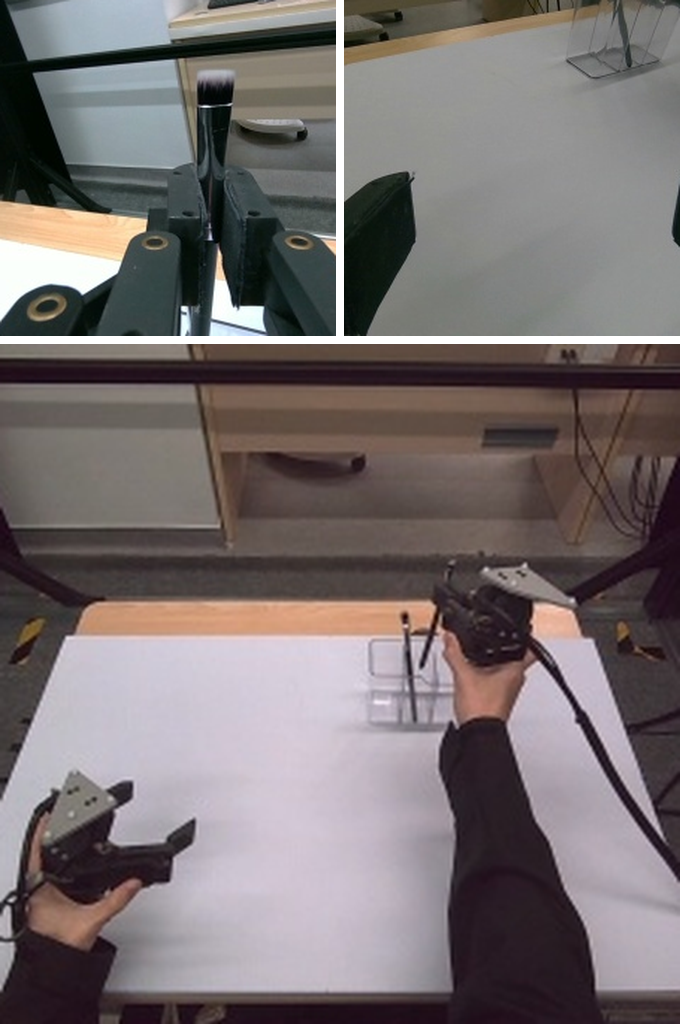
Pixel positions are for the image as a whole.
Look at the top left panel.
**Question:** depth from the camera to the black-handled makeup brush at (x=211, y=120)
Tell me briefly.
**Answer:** It's 8.9 cm away.

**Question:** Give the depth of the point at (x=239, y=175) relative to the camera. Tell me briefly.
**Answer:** 10.0 cm, roughly.

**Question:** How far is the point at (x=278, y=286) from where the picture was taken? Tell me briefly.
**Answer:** About 6.9 cm from the camera.

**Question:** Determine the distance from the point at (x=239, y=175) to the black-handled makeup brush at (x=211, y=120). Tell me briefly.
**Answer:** I get 2.1 cm.

